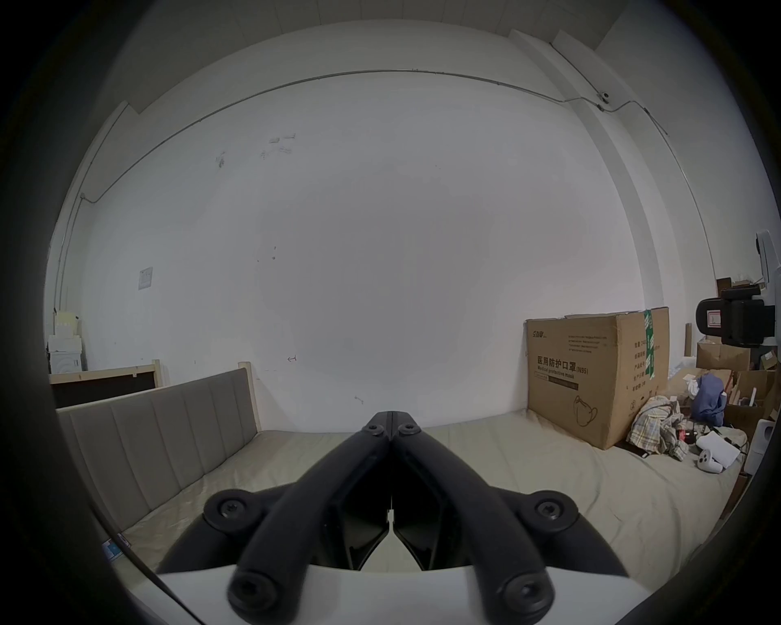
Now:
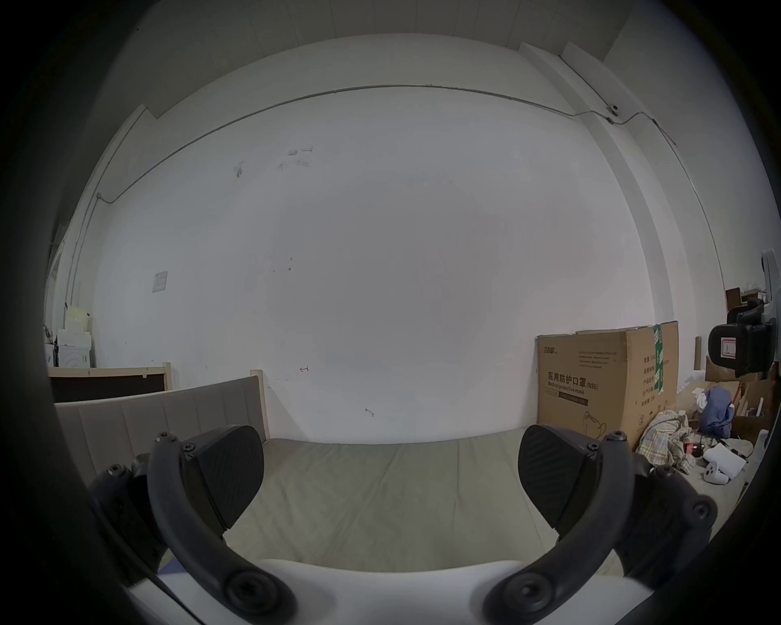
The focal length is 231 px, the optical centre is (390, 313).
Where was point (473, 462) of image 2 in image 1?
[464, 448]
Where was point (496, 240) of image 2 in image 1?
[483, 224]
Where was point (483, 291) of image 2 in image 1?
[469, 275]
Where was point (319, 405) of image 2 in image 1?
[308, 395]
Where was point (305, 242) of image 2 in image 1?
[289, 230]
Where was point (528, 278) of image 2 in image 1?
[516, 262]
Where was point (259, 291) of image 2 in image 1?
[244, 282]
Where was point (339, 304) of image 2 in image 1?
[324, 292]
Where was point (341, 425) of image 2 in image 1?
[331, 414]
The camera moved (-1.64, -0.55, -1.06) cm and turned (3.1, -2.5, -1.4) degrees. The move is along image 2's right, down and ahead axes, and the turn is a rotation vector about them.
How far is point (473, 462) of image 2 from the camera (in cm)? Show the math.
Match in image 1: (464, 448)
Lens distortion: too large to triangulate
Estimated depth ≈ 78.1 cm
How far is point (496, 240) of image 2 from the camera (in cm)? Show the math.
Match in image 1: (483, 224)
Lens distortion: too large to triangulate
Estimated depth ≈ 97.7 cm
